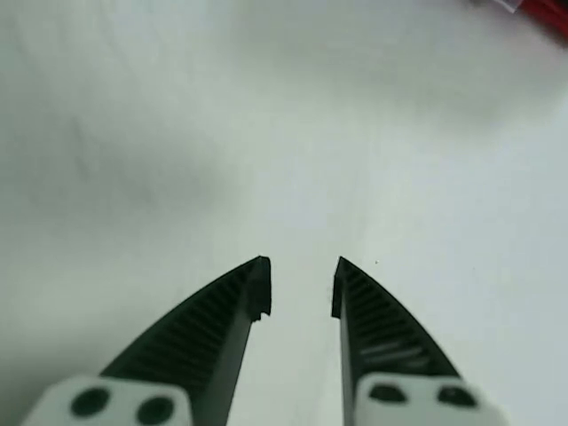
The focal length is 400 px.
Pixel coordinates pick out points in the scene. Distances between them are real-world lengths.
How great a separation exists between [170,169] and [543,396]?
227 millimetres

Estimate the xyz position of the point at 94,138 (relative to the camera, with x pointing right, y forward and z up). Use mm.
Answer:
(-86, 173, 32)

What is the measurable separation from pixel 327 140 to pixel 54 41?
0.412 feet

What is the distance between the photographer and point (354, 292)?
11.3 cm

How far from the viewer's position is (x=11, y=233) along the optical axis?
169 mm

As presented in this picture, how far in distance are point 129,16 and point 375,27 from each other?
0.370 ft

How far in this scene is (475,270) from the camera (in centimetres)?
20.7

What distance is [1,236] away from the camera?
168 mm

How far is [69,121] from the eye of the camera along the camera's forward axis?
171 mm

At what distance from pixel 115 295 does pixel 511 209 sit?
0.20 metres

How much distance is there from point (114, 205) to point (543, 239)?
0.705ft

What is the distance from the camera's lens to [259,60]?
18.4cm

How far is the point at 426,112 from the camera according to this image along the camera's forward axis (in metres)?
0.20

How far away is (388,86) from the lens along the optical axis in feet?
0.64

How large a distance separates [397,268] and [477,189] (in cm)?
5.8

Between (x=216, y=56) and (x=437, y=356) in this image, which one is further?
(x=216, y=56)

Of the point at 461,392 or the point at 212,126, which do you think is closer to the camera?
the point at 461,392

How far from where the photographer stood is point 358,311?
0.10m

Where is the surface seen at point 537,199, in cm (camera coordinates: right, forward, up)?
(12.9, 21.2, 0.7)

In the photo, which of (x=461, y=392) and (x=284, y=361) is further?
(x=284, y=361)

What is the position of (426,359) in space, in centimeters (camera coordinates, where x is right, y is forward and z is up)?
(2.9, 8.7, -3.2)
